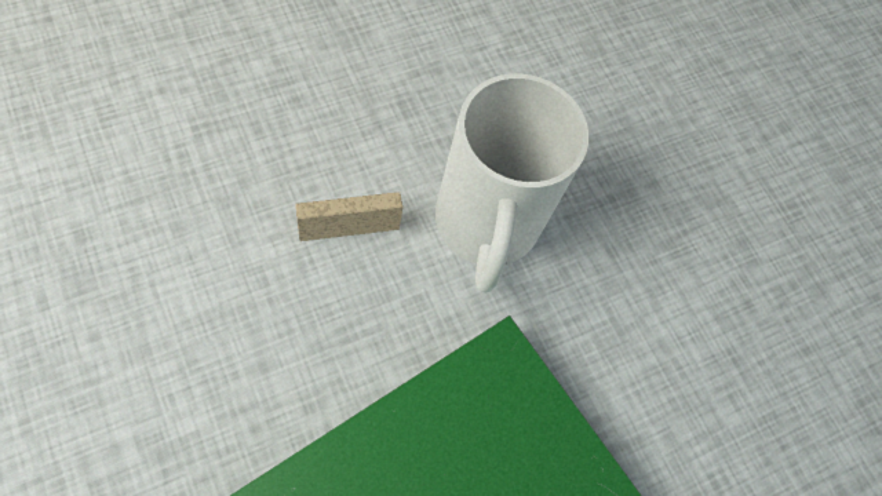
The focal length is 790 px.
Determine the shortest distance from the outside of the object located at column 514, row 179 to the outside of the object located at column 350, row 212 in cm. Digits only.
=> 2.4
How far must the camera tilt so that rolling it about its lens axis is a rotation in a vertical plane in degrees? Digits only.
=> 65
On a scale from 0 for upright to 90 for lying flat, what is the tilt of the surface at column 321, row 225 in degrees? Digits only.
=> 0
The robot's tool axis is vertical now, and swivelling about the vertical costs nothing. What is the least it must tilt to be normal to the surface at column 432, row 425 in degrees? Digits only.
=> 0
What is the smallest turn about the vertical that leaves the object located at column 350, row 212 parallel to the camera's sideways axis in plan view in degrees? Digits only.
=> 11
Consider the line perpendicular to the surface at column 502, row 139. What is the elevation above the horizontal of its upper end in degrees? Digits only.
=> 0
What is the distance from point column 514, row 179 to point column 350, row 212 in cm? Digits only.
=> 11.8
